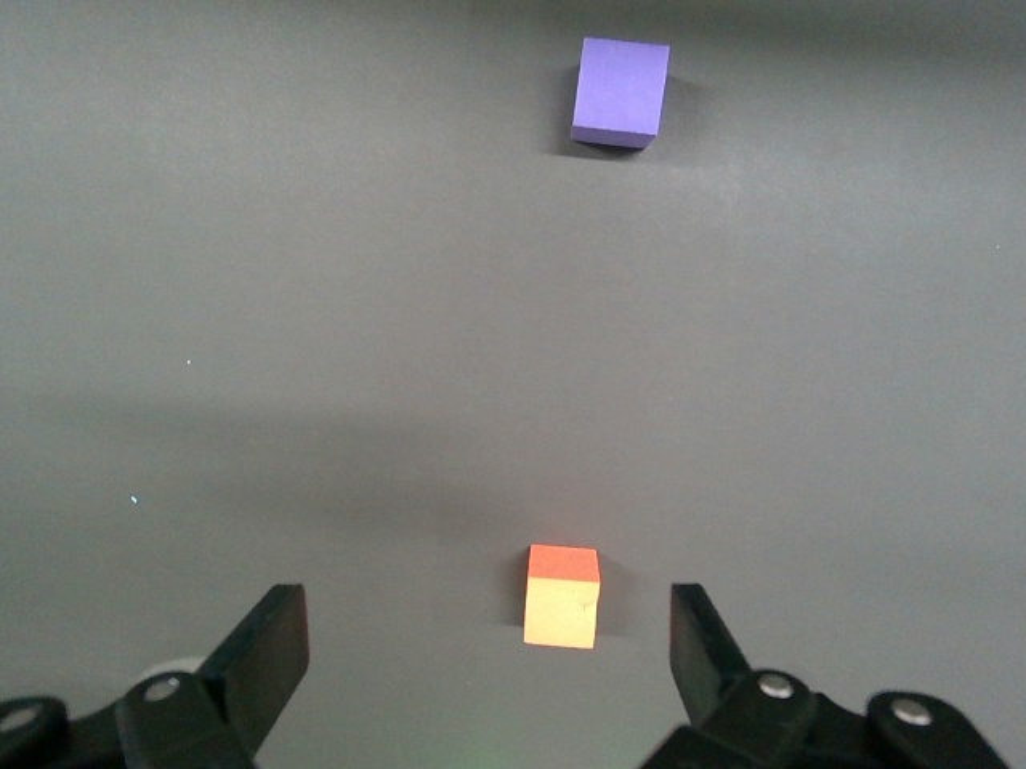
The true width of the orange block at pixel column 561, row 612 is 57 mm.
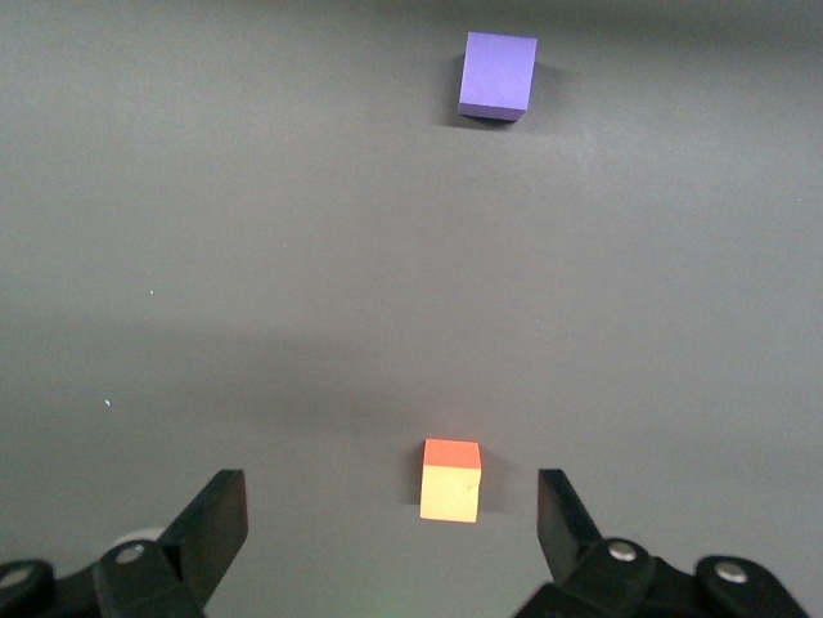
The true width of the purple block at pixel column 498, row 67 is 60 mm.
